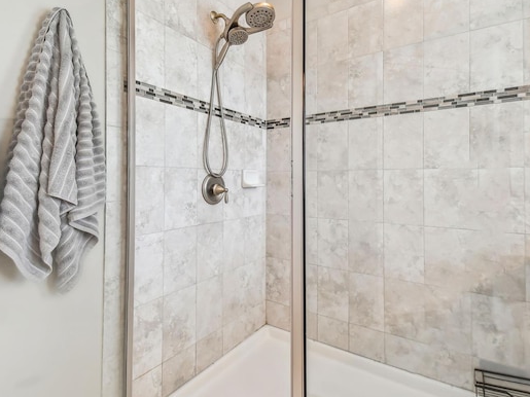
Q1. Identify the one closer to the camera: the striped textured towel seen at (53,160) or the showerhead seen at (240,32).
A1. The striped textured towel is closest.

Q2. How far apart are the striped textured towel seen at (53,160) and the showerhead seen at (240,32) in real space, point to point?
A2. Approximately 862 mm.

